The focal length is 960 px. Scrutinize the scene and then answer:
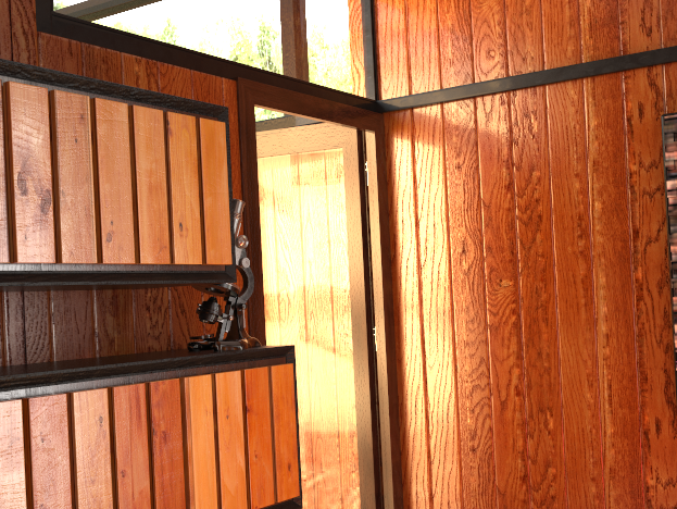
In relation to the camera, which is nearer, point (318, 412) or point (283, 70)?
point (283, 70)

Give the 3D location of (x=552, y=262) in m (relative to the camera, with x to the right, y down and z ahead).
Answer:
(0.65, 0.02, 2.91)

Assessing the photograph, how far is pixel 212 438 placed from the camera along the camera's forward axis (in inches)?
79.2

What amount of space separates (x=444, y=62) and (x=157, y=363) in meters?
1.63

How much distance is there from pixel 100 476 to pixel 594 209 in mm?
1697

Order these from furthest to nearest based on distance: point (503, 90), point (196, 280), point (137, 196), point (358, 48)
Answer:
1. point (358, 48)
2. point (503, 90)
3. point (196, 280)
4. point (137, 196)

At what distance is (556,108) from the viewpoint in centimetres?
291

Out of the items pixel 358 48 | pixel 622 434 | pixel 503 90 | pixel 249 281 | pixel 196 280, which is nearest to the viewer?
pixel 196 280

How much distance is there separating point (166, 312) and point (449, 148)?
3.88 feet

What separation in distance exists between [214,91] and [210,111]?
48 cm

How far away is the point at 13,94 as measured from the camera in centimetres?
167

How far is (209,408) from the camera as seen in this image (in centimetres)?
201

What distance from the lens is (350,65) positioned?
125 inches

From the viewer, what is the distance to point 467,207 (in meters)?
3.08

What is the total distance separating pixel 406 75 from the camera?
3217 millimetres

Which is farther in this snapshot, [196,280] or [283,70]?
[283,70]

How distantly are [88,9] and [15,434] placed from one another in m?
1.09

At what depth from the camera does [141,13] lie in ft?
7.92

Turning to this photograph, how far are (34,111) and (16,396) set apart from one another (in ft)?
1.62

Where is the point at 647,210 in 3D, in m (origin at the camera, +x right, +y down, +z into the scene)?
(0.89, -0.13, 2.75)

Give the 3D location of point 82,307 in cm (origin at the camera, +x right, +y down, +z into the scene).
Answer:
(-57, 12, 216)

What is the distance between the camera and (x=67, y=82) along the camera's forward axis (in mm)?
1805

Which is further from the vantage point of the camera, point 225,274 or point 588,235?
point 588,235
